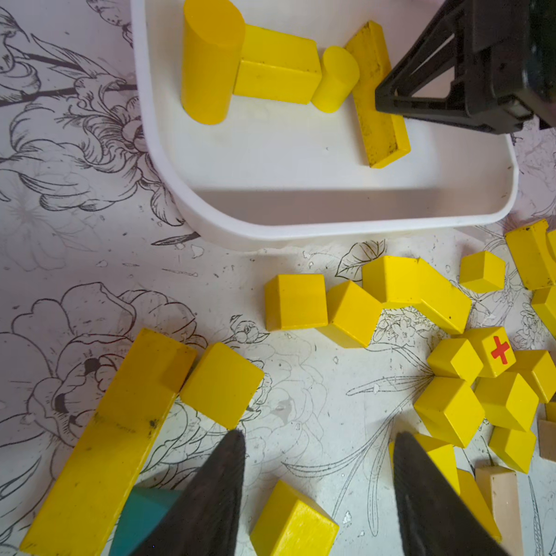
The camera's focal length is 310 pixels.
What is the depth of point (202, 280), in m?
0.187
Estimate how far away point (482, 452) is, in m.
0.249
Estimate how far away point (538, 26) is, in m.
0.141
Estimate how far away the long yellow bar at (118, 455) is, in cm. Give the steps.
Physical size ≈ 3.0 cm
Edges: (81, 436), (142, 468)
Size in pixels = √((142 - 81)² + (468 - 436)²) = 69 px
Depth = focal length × physical size / size in pixels = 310 × 3.0 / 69 = 13.5 cm
